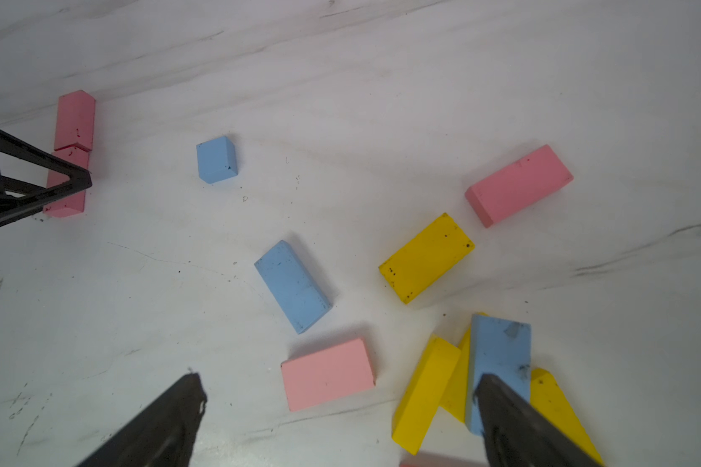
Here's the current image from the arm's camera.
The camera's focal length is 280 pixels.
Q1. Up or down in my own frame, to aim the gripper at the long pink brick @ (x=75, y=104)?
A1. It's up in the gripper's frame.

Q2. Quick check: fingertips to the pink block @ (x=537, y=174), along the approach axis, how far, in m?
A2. It's 0.130 metres.

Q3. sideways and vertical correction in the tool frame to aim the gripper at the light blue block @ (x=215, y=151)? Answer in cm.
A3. You'd move 10.7 centimetres left and 3.8 centimetres up.

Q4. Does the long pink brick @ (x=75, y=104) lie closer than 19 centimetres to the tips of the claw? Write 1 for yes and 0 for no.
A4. 0

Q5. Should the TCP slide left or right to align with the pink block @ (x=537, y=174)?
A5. Confirmed: right.

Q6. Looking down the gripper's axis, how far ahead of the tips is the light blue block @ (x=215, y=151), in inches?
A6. The light blue block @ (x=215, y=151): 7.3 inches.

